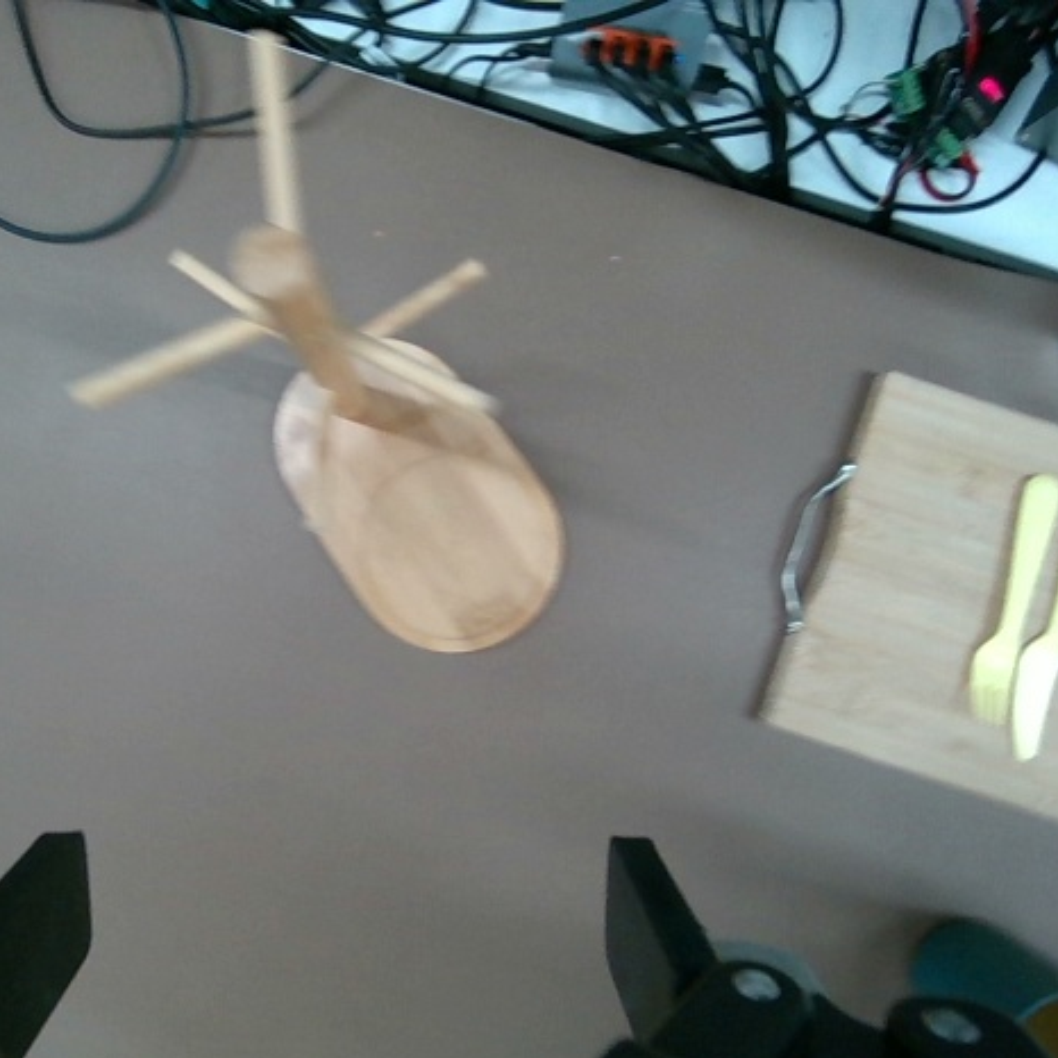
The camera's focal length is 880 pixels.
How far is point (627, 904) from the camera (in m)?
0.14
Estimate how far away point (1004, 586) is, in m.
0.55
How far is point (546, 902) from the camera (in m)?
0.58
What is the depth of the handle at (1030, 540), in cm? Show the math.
Physical size ≈ 10.2 cm
Endpoints: (1007, 635), (1046, 476)
Size in pixels = √((1046 − 1007)² + (635 − 476)²) = 164 px
Depth = focal length × physical size ÷ size in pixels = 880 × 10.2 ÷ 164 = 54.7 cm
